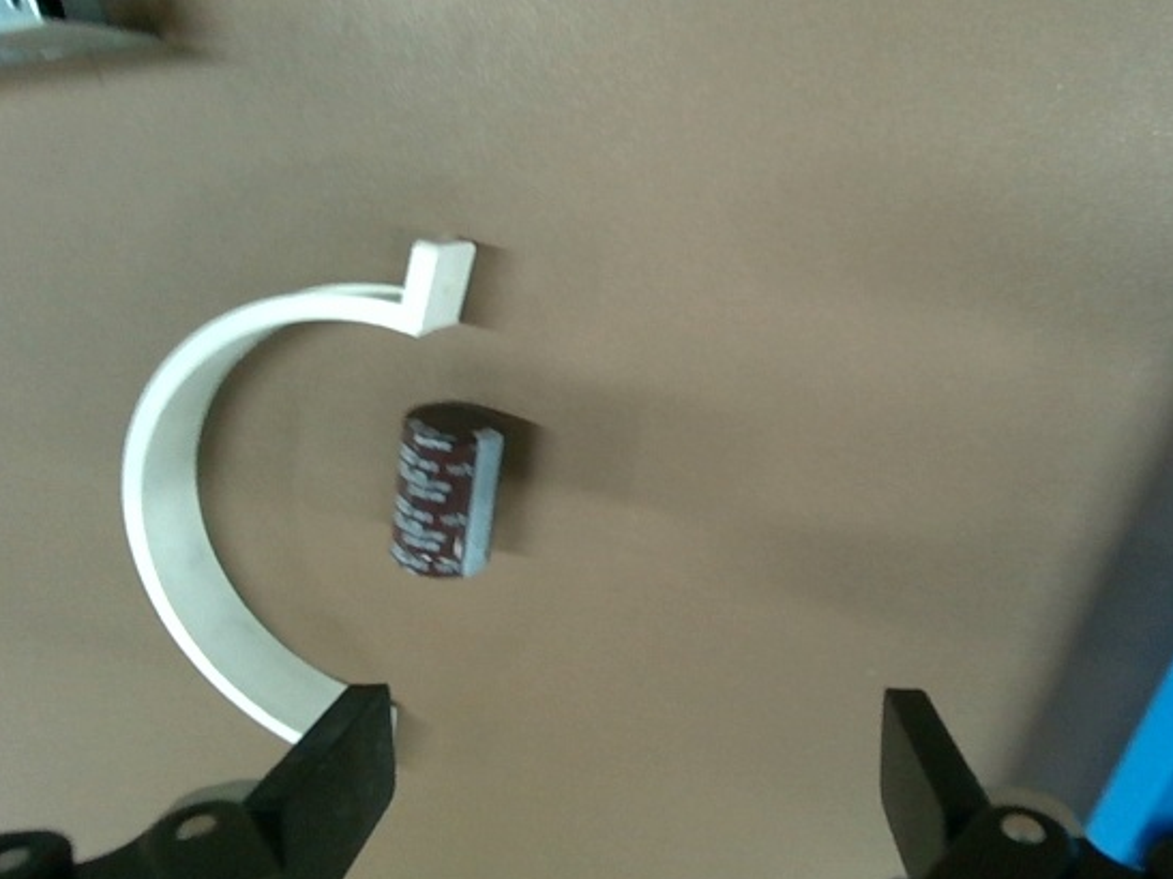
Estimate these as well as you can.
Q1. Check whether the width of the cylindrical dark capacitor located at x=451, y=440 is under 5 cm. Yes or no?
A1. yes

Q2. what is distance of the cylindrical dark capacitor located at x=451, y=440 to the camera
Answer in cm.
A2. 23.2 cm

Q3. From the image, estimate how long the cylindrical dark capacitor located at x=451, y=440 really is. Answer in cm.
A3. 5.1 cm

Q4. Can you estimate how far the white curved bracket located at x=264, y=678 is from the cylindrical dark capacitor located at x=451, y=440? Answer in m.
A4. 0.128 m

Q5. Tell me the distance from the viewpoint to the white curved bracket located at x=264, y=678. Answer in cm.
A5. 28.6 cm

